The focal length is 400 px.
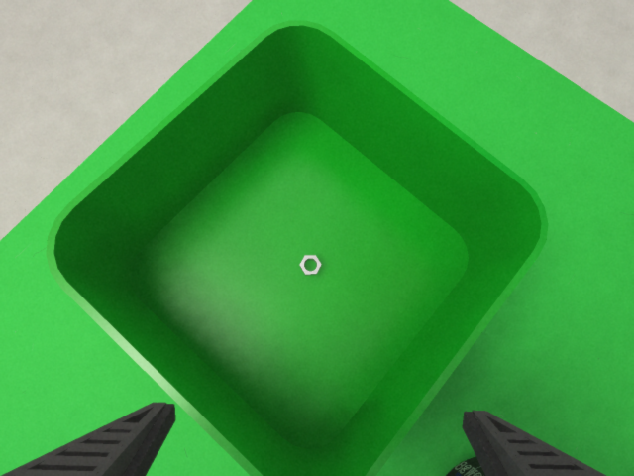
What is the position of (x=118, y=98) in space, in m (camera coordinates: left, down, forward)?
(0.471, -0.330, 0.950)

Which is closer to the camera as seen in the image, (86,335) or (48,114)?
(86,335)

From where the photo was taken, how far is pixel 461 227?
8.34 inches

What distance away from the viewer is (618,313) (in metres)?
0.215

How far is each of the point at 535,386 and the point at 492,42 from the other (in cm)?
20.6

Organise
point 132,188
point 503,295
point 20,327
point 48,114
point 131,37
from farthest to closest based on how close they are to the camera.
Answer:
point 131,37
point 48,114
point 20,327
point 132,188
point 503,295

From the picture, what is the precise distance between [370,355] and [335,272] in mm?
45

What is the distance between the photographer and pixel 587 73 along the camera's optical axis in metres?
1.034

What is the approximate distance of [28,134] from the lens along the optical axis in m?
0.916

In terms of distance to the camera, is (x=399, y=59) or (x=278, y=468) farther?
(x=399, y=59)

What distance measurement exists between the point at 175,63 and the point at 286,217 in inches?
36.60

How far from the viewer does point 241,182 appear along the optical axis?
0.219 m

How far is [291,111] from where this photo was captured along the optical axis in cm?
23.0

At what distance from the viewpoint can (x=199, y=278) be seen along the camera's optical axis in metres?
0.205

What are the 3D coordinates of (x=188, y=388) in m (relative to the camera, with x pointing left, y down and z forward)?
(0.046, 0.053, 0.142)

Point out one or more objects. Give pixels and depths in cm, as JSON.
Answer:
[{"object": "bin", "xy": [245, 229], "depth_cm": 21.3}, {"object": "nut", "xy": [310, 272], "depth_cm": 20.4}]

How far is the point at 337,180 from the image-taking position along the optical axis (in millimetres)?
222

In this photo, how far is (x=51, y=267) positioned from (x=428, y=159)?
0.158 meters
